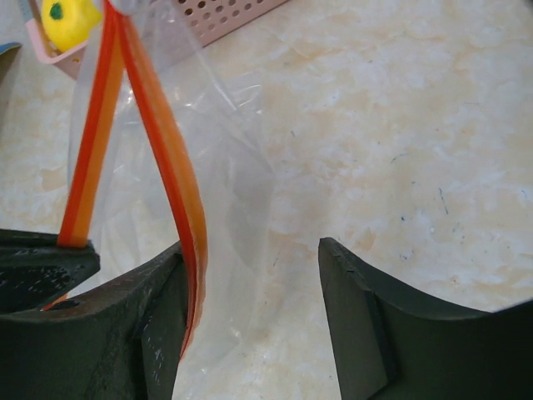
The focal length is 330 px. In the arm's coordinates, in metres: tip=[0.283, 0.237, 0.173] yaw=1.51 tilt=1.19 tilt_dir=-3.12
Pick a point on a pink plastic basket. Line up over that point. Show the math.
Pink plastic basket: at (213, 18)
Where the gripper would land: (293, 276)
Gap right in the picture ≈ -0.073 m
Gap up in the picture ≈ 0.261 m
Picture right, in the arm's axes = (cos(yaw), sin(yaw)) = (cos(1.51), sin(1.51)) = (0.061, 0.998)
Picture up, in the arm's axes = (-sin(yaw), cos(yaw)) = (-0.998, 0.061)
Move = gap right × picture right + gap up × picture up = -0.073 × (0.061, 0.998) + 0.261 × (-0.998, 0.061) = (-0.265, -0.057) m
Goal = tip + move = (0.283, 0.237) + (-0.265, -0.057) = (0.018, 0.180) m
Length of the move = √((-0.265)² + (-0.057)²) = 0.271 m
Already lined up (within 0.02 m)? 0.271 ≥ 0.02, so no
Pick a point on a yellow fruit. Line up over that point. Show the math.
Yellow fruit: at (69, 20)
Where the gripper would land: (293, 276)
Gap right in the picture ≈ -0.190 m
Gap up in the picture ≈ 0.222 m
Picture right, in the arm's axes = (cos(yaw), sin(yaw)) = (cos(1.51), sin(1.51)) = (0.061, 0.998)
Picture up, in the arm's axes = (-sin(yaw), cos(yaw)) = (-0.998, 0.061)
Move = gap right × picture right + gap up × picture up = -0.190 × (0.061, 0.998) + 0.222 × (-0.998, 0.061) = (-0.233, -0.176) m
Goal = tip + move = (0.283, 0.237) + (-0.233, -0.176) = (0.050, 0.061) m
Length of the move = √((-0.233)² + (-0.176)²) = 0.292 m
Already lined up (within 0.02 m)? 0.292 ≥ 0.02, so no
